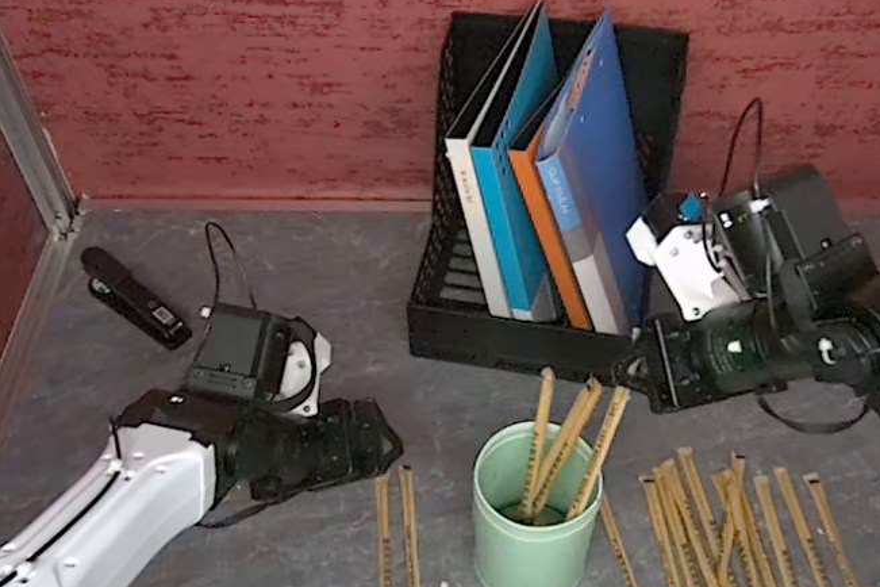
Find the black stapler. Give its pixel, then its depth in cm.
(108, 277), 111.0 cm
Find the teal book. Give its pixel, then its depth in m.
(511, 195), 0.896 m
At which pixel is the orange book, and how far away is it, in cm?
(525, 160), 86.7 cm
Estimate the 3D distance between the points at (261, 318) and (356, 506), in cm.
32.1
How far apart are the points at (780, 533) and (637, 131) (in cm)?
46.1
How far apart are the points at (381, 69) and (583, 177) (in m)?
0.32
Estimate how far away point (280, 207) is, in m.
1.25
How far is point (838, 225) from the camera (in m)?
0.56
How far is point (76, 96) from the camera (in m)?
1.14
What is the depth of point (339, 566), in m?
0.94
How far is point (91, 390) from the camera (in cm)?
106.0
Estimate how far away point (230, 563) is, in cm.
93.3
